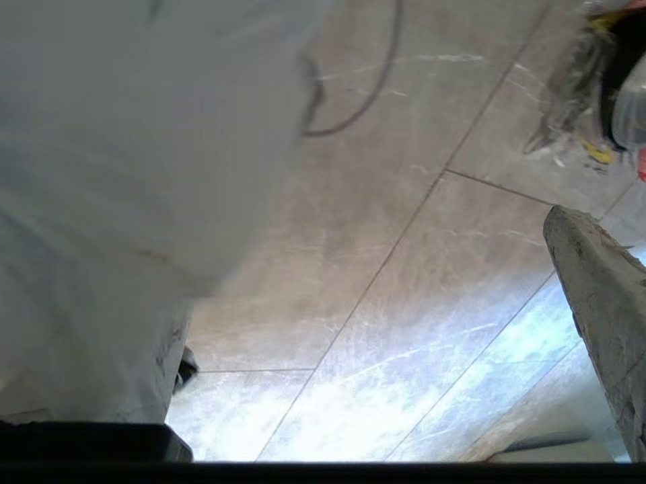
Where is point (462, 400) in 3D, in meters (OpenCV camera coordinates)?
(0.368, 0.416, 1.121)

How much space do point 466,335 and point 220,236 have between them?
1.975 feet

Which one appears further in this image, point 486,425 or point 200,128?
point 486,425

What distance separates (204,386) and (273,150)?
17.15 inches

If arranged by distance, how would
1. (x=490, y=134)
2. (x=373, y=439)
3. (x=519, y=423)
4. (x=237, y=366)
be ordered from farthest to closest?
1. (x=519, y=423)
2. (x=373, y=439)
3. (x=237, y=366)
4. (x=490, y=134)

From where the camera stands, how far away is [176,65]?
1.176 feet

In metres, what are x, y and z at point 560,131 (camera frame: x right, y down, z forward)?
(0.310, -0.144, 0.548)

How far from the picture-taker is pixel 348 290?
67.1cm

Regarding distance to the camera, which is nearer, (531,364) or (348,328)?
(348,328)

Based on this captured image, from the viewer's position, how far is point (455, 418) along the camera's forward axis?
119.1cm

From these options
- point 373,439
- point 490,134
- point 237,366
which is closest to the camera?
point 490,134

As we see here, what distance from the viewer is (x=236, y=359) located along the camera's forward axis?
0.691 m

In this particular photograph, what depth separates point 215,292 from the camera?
585 mm

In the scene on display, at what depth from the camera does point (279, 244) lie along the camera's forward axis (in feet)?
1.866

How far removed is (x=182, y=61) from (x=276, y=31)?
83 millimetres

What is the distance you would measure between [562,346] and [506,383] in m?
0.180

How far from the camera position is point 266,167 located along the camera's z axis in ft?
1.563

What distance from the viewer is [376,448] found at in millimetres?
1128

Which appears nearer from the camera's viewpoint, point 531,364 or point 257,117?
point 257,117

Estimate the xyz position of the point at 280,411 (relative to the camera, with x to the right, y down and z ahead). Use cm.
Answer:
(-8.1, 32.4, 83.6)

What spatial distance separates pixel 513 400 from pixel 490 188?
0.911 m

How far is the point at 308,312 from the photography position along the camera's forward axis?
675 mm

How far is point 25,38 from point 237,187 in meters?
0.215
